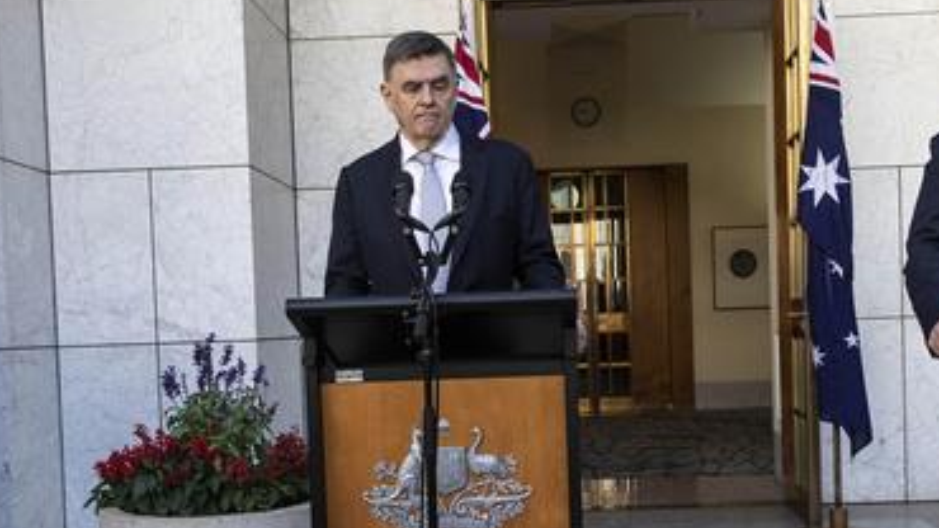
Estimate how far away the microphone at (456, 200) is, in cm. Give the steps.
Edges: (468, 176), (447, 233)
Real size parallel to the image plane ~ 12.2 cm
Size in pixels = sqrt((468 - 447)**2 + (233 - 176)**2) = 61 px
Focal length ~ 1080 px
Distance from the camera = focal length * real size / size in pixels = 1080 * 12.2 / 61 = 216.0 cm
